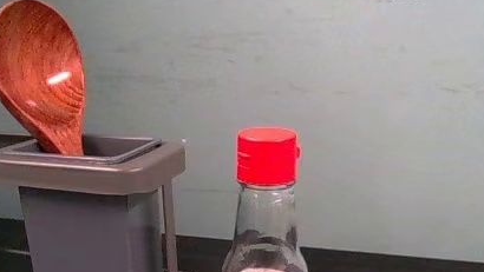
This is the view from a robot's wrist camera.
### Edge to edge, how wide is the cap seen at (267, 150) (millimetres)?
28

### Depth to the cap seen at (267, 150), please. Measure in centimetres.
20.1

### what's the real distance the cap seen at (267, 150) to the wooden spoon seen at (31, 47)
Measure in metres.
0.140

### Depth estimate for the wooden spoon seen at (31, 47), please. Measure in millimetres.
242

